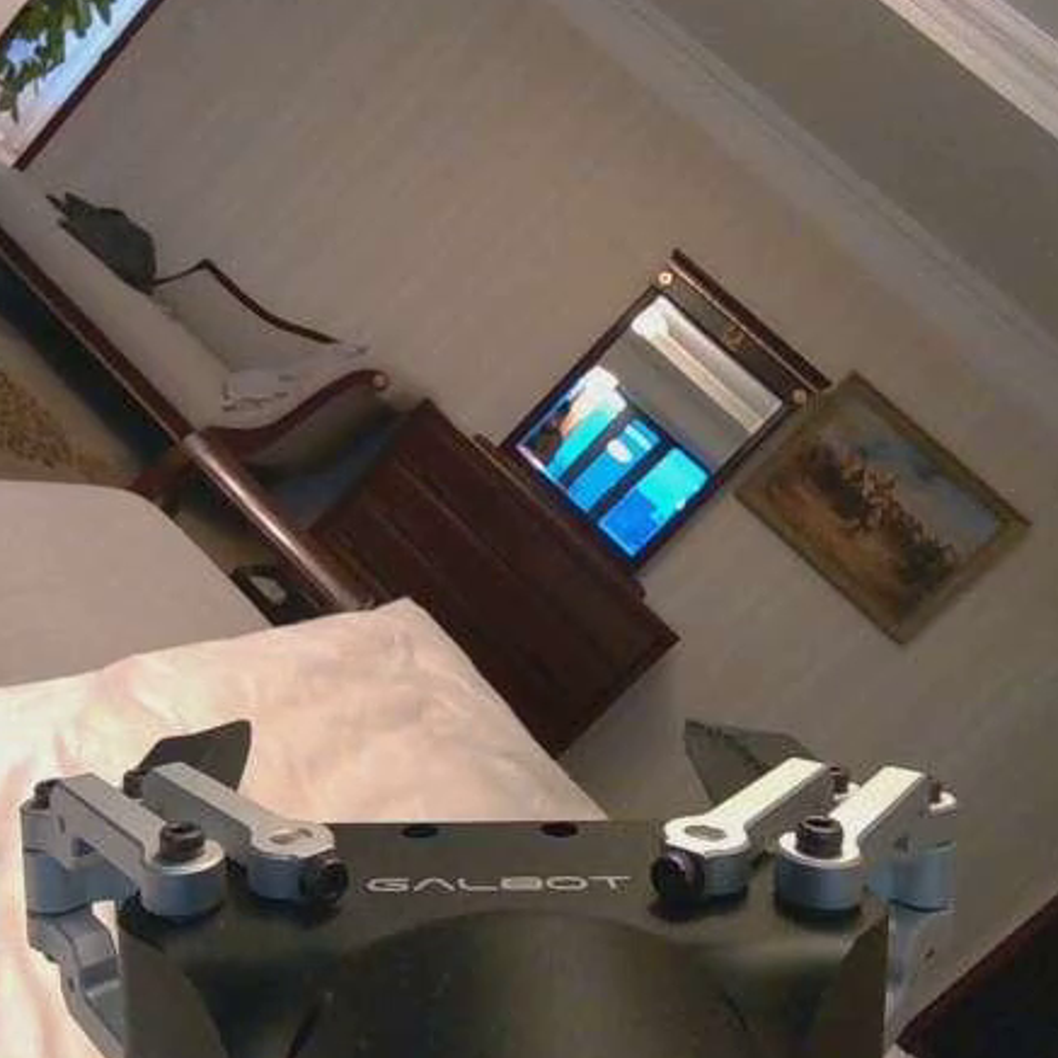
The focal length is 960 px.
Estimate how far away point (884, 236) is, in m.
3.383
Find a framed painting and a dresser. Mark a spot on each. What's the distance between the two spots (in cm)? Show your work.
Framed painting: at (863, 495), depth ≈ 339.3 cm
Dresser: at (444, 526), depth ≈ 319.5 cm
Difference across the image ≈ 150.4 cm
Depth difference = 339.3 - 319.5 = 19.8 cm
Distance = √(difference across the image² + depth difference²) = √(150.4² + 19.8²) = 151.7 cm
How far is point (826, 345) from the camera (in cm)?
342.5
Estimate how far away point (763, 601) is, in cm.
346.3
